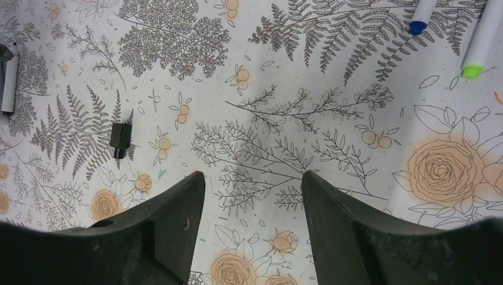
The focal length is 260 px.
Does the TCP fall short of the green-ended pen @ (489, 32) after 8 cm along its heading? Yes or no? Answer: No
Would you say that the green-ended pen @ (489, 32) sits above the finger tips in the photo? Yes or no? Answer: Yes
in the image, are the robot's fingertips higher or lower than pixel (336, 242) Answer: Higher
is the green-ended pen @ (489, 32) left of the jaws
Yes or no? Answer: No
